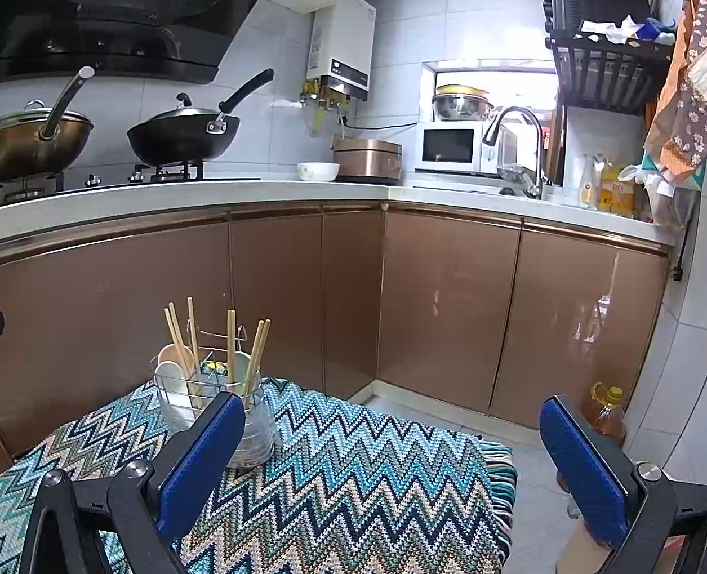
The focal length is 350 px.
1. Need depth of the point at x=551, y=545 from the camera.
In camera coordinates, the point at x=551, y=545 has a depth of 23.4 inches.
2. Need depth of the point at x=373, y=432 from the camera.
In camera coordinates, the point at x=373, y=432 has a depth of 18.2 inches.
3. Need depth of the point at x=463, y=476 from the camera.
In camera coordinates, the point at x=463, y=476 has a depth of 14.4 inches.
4. Need depth of the point at x=464, y=382 from the camera.
In camera coordinates, the point at x=464, y=382 has a depth of 42.3 inches.
5. Need depth of the point at x=138, y=454 from the camera.
In camera coordinates, the point at x=138, y=454 has a depth of 14.5 inches.
6. Need depth of the point at x=190, y=194 from the camera.
In camera coordinates, the point at x=190, y=194 has a depth of 22.0 inches.
7. Depth reading at the point at x=252, y=123?
The image puts the point at x=252, y=123 at a depth of 49.0 inches.
8. The point at x=464, y=382 from the point at x=138, y=454, distance?
Going straight from the point at x=464, y=382 to the point at x=138, y=454 covers 38.3 inches.
